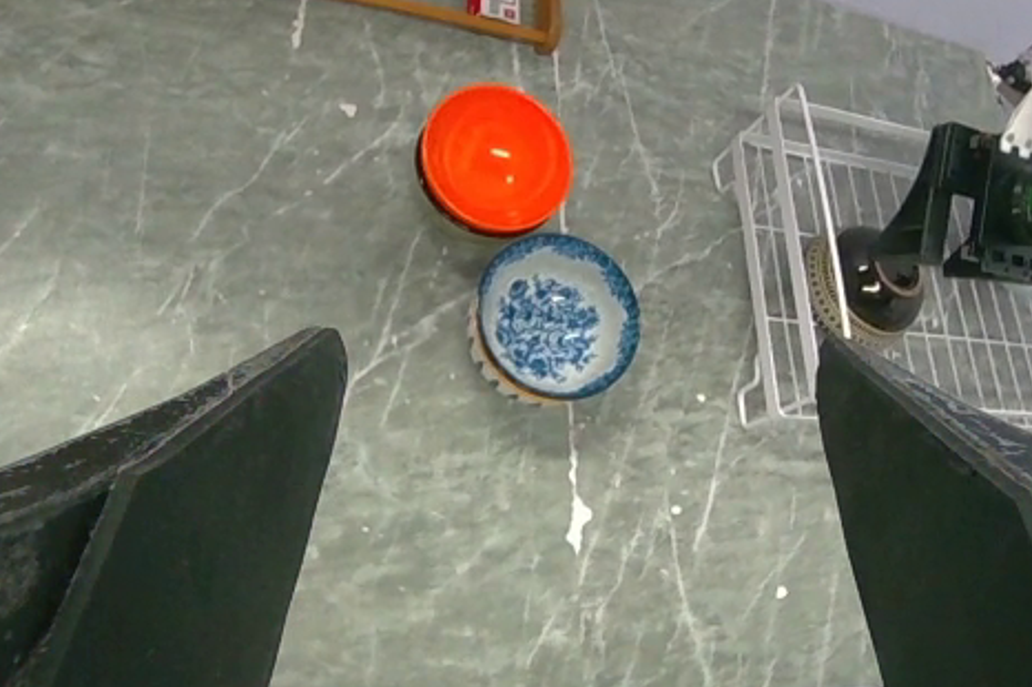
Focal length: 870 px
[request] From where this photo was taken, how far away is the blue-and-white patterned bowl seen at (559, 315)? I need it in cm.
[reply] 64.7
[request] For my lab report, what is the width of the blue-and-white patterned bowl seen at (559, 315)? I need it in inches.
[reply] 4.5
